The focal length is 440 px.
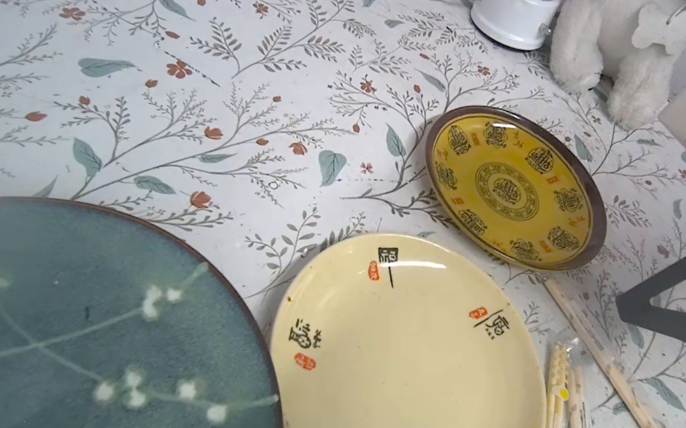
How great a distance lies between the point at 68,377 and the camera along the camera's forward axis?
0.631 feet

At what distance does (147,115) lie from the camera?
0.302 metres

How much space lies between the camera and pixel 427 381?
224 mm

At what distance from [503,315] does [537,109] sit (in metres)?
0.242

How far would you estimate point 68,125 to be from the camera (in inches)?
11.21

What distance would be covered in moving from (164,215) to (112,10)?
0.590ft

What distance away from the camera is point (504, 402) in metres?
0.222

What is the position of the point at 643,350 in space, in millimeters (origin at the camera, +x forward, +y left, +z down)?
(268, -203, 86)

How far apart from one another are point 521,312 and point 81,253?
0.243m

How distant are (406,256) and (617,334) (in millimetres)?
157

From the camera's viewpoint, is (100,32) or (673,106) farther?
(100,32)

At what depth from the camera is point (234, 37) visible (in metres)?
0.368

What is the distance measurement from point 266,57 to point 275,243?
6.45 inches

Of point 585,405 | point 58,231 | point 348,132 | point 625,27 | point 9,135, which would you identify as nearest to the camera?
point 58,231

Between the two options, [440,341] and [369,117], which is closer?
[440,341]

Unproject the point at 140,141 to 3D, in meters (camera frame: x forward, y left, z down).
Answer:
(0.288, 0.121, -0.039)

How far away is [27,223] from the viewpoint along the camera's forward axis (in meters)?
0.212

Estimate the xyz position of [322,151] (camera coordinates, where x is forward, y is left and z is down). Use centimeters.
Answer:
(31.6, 1.3, -4.0)

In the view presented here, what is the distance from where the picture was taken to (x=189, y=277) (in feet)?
0.699

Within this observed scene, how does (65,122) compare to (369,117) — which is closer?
(65,122)

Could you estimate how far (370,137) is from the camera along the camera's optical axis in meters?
0.335

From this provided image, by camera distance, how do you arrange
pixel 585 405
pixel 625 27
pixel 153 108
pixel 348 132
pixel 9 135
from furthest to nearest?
pixel 625 27, pixel 348 132, pixel 153 108, pixel 9 135, pixel 585 405

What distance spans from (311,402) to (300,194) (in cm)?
12.8
